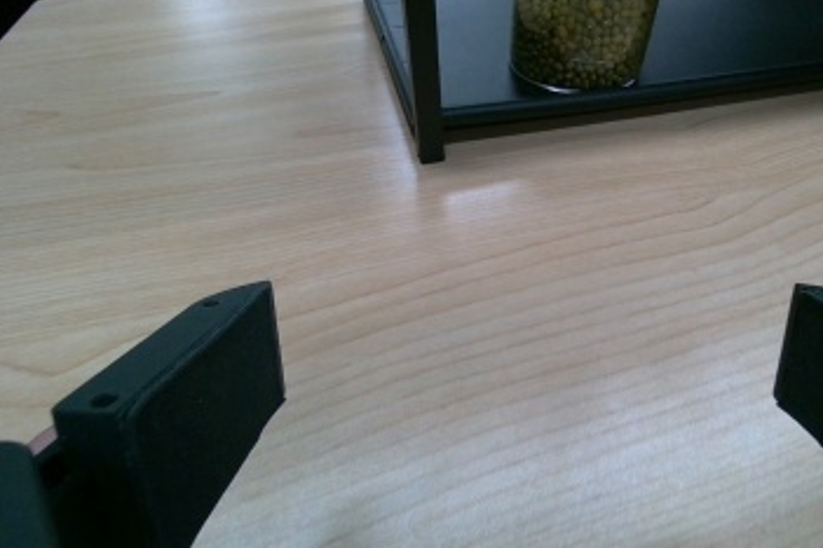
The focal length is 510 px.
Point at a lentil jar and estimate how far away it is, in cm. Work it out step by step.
Location: (582, 24)
Opposite edges: (514, 38), (648, 38)
Size in the image = 648 - 514 = 134 px
Real size ≈ 5.8 cm
Distance = focal length × real size / size in the image = 510 × 5.8 / 134 = 22.1 cm
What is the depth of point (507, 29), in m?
0.269
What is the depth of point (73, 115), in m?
0.234
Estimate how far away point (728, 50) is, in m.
0.255
